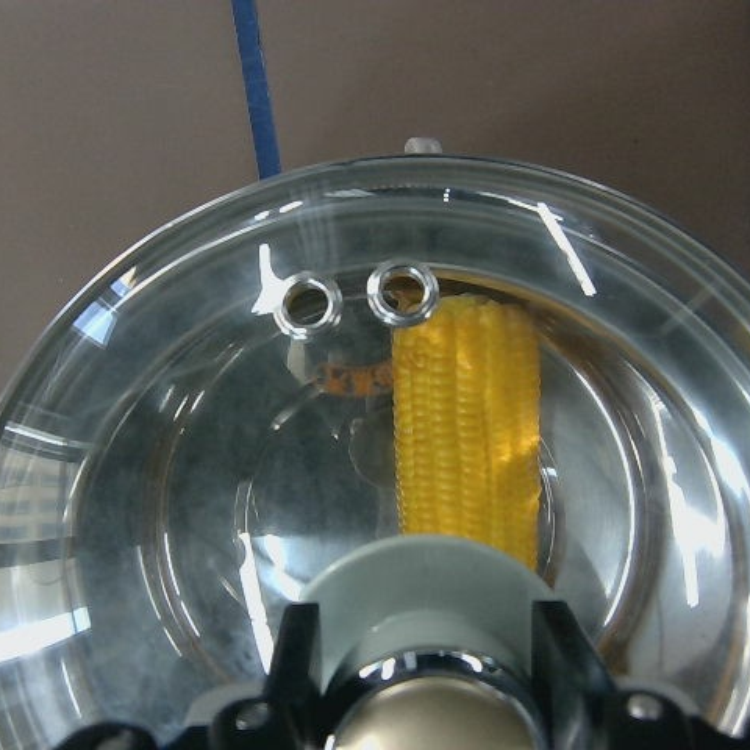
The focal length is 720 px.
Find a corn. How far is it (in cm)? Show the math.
Location: (467, 424)
Opposite edges: (394, 433), (539, 433)
Size in pixels = 539 - 394 = 145 px
Physical size ~ 4.8 cm
Distance from the camera = focal length * physical size / size in pixels = 720 * 4.8 / 145 = 23.8 cm
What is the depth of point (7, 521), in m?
0.19
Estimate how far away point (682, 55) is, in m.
0.31
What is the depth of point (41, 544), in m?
0.20
